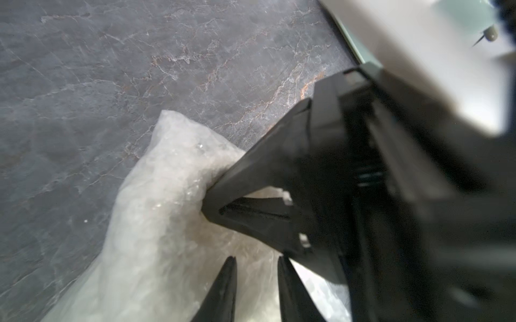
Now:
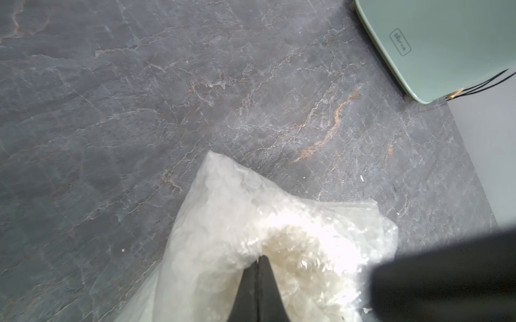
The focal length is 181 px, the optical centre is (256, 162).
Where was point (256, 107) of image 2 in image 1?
[222, 83]
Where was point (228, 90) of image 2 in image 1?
[192, 65]
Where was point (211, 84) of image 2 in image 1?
[175, 59]
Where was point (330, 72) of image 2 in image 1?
[296, 53]
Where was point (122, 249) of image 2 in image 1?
[85, 220]
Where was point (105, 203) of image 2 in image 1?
[63, 174]
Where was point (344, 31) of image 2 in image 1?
[310, 13]
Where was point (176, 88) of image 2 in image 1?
[136, 61]
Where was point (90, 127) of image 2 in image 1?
[40, 97]
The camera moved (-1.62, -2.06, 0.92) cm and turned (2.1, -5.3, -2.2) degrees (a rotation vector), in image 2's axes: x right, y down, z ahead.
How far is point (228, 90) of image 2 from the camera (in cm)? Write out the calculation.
Same point in image 1: (192, 65)
Lens distortion: small, but non-square pixels can throw off triangulation
Depth by eye ≈ 19.7 cm
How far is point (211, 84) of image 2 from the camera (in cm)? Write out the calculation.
Same point in image 1: (175, 59)
Lens distortion: small, but non-square pixels can throw off triangulation
Depth by eye ≈ 19.0 cm
